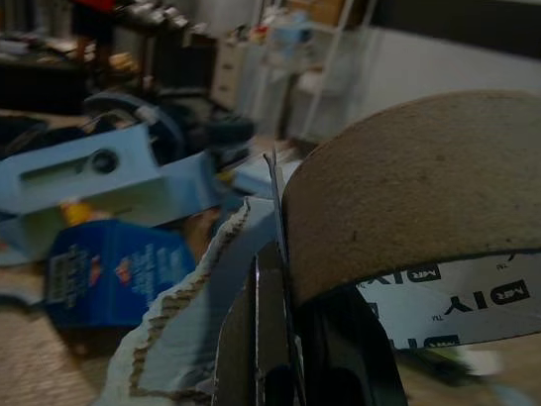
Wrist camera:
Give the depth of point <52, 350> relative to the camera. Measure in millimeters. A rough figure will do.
around 277 millimetres
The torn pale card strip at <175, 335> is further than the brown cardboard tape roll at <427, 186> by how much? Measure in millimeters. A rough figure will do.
around 56 millimetres
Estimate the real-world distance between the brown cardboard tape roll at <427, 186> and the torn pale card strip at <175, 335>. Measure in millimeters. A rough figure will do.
around 88 millimetres
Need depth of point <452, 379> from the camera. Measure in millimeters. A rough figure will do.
around 337 millimetres
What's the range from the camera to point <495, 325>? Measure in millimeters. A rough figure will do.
around 119 millimetres
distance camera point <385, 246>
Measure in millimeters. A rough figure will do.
around 64 millimetres
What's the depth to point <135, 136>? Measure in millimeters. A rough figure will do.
around 327 millimetres
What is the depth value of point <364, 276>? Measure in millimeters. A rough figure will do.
around 65 millimetres
